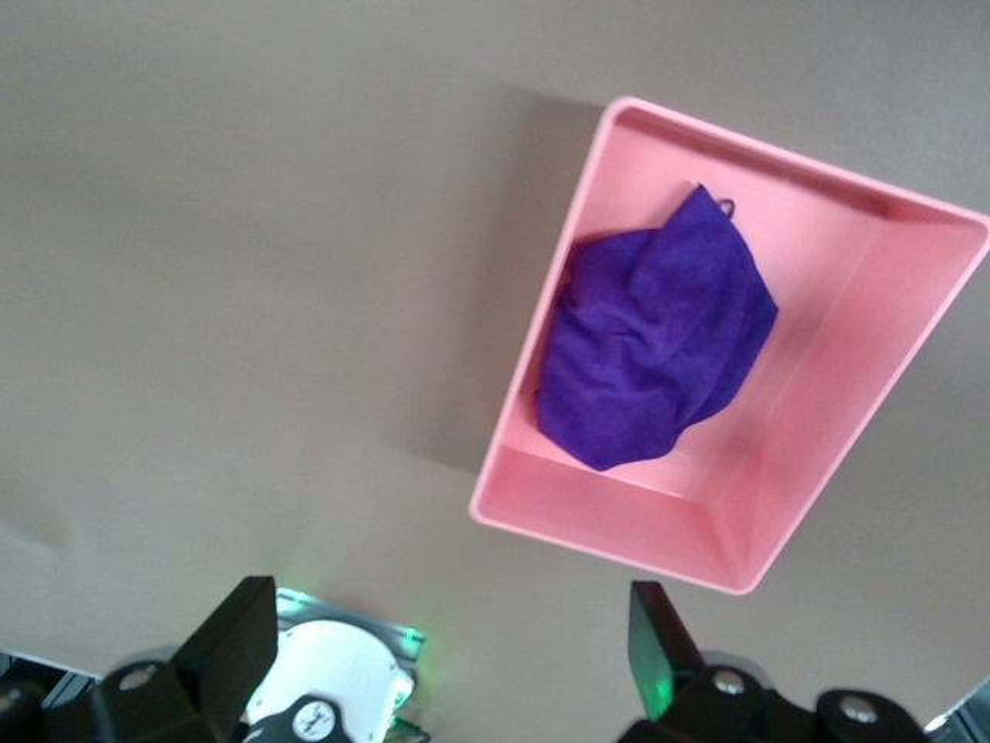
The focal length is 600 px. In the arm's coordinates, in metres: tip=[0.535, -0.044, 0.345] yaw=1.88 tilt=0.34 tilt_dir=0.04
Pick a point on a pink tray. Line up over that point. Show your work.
Pink tray: at (863, 259)
Where the gripper would land: (520, 259)
Gap right in the image: about 0.264 m
Gap up in the image: about 0.005 m
Image right, in the arm's axes = (cos(yaw), sin(yaw)) = (cos(1.88), sin(1.88)) = (-0.304, 0.953)
Image up, in the arm's axes = (-sin(yaw), cos(yaw)) = (-0.953, -0.304)
Move = gap right * image right + gap up * image up = 0.264 * (-0.304, 0.953) + 0.005 * (-0.953, -0.304) = (-0.085, 0.250) m
Target = tip + move = (0.535, -0.044) + (-0.085, 0.250) = (0.450, 0.206) m
Length of the move = sqrt((-0.085)^2 + 0.250^2) = 0.264 m
Lined up already (within 0.02 m)? 0.264 >= 0.02, so no
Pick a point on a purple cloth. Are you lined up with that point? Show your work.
Purple cloth: at (665, 310)
Where the gripper would land: (520, 259)
Gap right in the image: about 0.114 m
Gap up in the image: about -0.032 m
Image right, in the arm's axes = (cos(yaw), sin(yaw)) = (cos(1.88), sin(1.88)) = (-0.304, 0.953)
Image up, in the arm's axes = (-sin(yaw), cos(yaw)) = (-0.953, -0.304)
Move = gap right * image right + gap up * image up = 0.114 * (-0.304, 0.953) + (-0.032) * (-0.953, -0.304) = (-0.004, 0.118) m
Target = tip + move = (0.535, -0.044) + (-0.004, 0.118) = (0.531, 0.074) m
Length of the move = sqrt((-0.004)^2 + 0.118^2) = 0.118 m
Lined up (within 0.02 m)? 0.118 >= 0.02, so no
